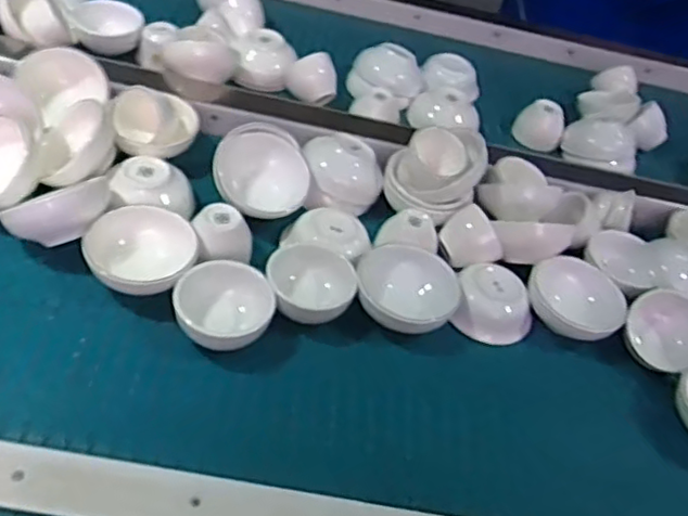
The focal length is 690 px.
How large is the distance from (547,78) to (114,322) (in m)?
0.801

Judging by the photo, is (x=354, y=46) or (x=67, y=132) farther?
(x=354, y=46)

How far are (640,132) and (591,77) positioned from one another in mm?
164

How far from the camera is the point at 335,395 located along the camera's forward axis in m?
0.702

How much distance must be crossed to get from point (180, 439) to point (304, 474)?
118mm

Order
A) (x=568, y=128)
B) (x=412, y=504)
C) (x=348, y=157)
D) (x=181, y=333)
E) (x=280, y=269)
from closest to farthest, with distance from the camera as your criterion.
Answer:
(x=412, y=504) → (x=181, y=333) → (x=280, y=269) → (x=348, y=157) → (x=568, y=128)

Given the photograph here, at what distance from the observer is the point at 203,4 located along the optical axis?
43.09 inches

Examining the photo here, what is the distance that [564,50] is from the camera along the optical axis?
1263 mm

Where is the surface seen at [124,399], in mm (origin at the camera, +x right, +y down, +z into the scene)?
(-209, 134, 655)

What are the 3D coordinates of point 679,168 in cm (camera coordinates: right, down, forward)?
(53.7, -14.3, 110.4)

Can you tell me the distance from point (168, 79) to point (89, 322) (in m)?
0.441

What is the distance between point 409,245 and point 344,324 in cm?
13.4

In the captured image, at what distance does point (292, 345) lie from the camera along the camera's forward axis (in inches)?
29.00

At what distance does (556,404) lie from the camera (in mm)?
756

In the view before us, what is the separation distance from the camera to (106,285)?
71.2 centimetres

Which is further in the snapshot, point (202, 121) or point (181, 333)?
point (202, 121)

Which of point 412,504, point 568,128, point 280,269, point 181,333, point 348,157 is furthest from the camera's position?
point 568,128

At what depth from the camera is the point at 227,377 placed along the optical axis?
695mm

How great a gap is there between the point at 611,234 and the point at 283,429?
1.692 feet

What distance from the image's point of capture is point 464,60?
1.144m

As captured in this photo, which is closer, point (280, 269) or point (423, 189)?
point (280, 269)

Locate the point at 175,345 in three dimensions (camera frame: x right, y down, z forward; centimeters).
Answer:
(-17.2, 8.9, 70.3)

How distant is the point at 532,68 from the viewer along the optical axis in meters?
1.155
